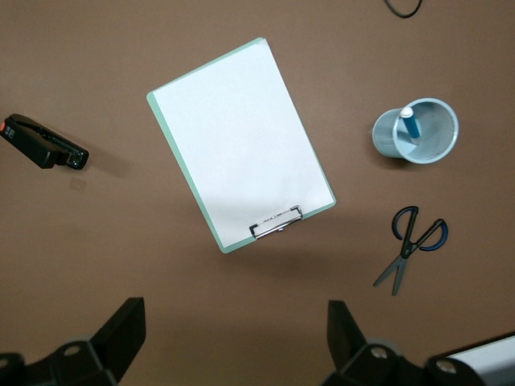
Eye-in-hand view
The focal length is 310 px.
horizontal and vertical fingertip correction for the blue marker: 8.9 inches right and 4.9 inches up
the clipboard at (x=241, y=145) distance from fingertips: 15.6 inches
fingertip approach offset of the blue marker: 11.5 inches
